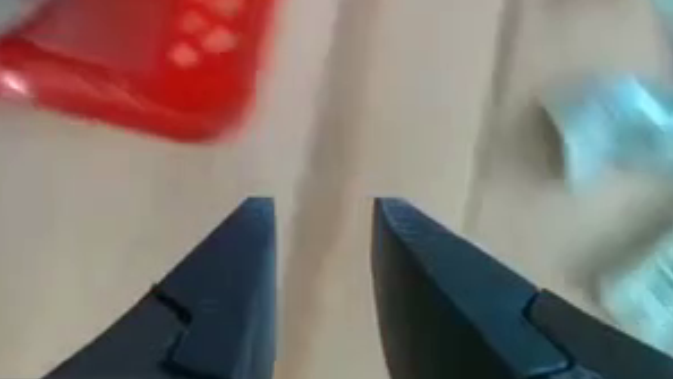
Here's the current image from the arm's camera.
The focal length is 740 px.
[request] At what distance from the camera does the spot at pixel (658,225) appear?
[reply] Approx. 0.207 m
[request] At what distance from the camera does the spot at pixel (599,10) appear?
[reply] Approx. 0.201 m
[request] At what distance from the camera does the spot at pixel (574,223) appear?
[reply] Approx. 0.200 m
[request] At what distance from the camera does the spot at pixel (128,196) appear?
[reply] Approx. 0.165 m
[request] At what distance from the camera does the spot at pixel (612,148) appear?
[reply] Approx. 0.193 m
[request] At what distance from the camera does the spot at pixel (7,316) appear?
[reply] Approx. 0.158 m
